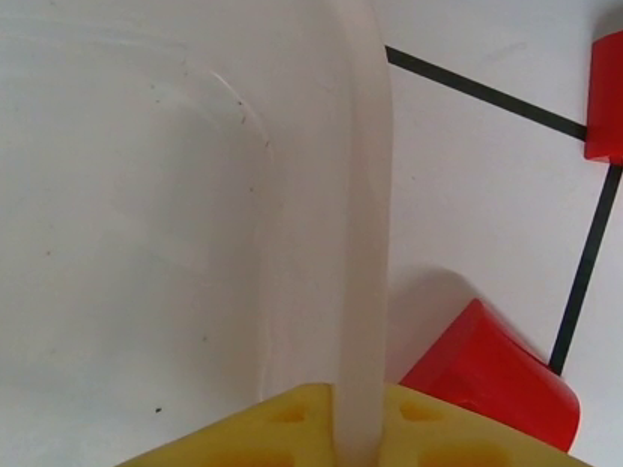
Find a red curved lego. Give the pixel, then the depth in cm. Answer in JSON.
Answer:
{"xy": [491, 373], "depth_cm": 12.6}

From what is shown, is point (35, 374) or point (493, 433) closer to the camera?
point (493, 433)

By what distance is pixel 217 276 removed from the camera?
0.138 m

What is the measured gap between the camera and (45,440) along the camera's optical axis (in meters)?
0.135

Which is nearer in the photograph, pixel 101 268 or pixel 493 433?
pixel 493 433

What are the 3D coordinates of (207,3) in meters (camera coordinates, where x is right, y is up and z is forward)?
(-0.024, 0.053, 0.135)

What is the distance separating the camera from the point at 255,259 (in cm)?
13.8

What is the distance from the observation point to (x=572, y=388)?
0.471ft

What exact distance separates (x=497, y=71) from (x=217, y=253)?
0.271 feet

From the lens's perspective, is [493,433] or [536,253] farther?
[536,253]

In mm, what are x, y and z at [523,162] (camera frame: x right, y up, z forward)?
(53, 18, 145)

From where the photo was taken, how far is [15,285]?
0.136 metres

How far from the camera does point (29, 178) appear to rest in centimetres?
13.6

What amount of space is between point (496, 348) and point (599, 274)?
0.039m

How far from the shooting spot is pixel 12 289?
135 mm

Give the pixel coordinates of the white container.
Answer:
(357, 211)

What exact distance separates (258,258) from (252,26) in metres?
0.053

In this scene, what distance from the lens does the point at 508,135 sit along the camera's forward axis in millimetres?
145

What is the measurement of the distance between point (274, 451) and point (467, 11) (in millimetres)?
119
